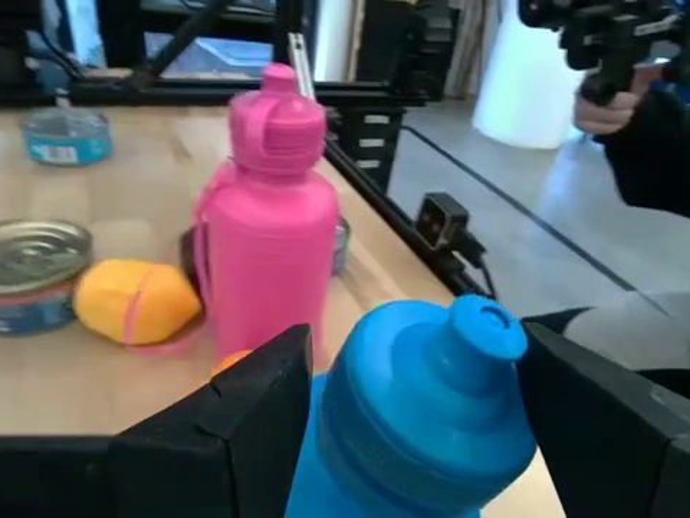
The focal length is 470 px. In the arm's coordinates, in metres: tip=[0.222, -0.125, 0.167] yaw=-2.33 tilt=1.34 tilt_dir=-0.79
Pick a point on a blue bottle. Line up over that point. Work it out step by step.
Blue bottle: at (420, 445)
Where the gripper would land: (407, 344)
Error right in the image ≈ 0.001 m
Error up in the image ≈ -0.028 m
Image right, in the arm's axes = (cos(yaw), sin(yaw)) = (cos(-2.33), sin(-2.33)) = (-0.688, -0.725)
Image up, in the arm's axes = (-sin(yaw), cos(yaw)) = (0.725, -0.688)
Move = error right · image right + error up · image up = 0.001 · (-0.688, -0.725) + (-0.028) · (0.725, -0.688) = (-0.021, 0.019) m
New position = tip + move = (0.222, -0.125) + (-0.021, 0.019) = (0.201, -0.106) m
Distance to move = √((-0.021)² + 0.019²) = 0.028 m
Already lined up (within 0.02 m)? 0.028 ≥ 0.02, so no
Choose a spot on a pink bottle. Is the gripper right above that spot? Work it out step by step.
Pink bottle: at (266, 209)
Where the gripper would land: (407, 344)
Error right in the image ≈ -0.053 m
Error up in the image ≈ 0.120 m
Image right, in the arm's axes = (cos(yaw), sin(yaw)) = (cos(-2.33), sin(-2.33)) = (-0.688, -0.725)
Image up, in the arm's axes = (-sin(yaw), cos(yaw)) = (0.725, -0.688)
Move = error right · image right + error up · image up = -0.053 · (-0.688, -0.725) + 0.120 · (0.725, -0.688) = (0.123, -0.044) m
New position = tip + move = (0.222, -0.125) + (0.123, -0.044) = (0.345, -0.169) m
Distance to move = √(0.123² + (-0.044)²) = 0.131 m
Lined up (within 0.02 m)? 0.131 ≥ 0.02, so no
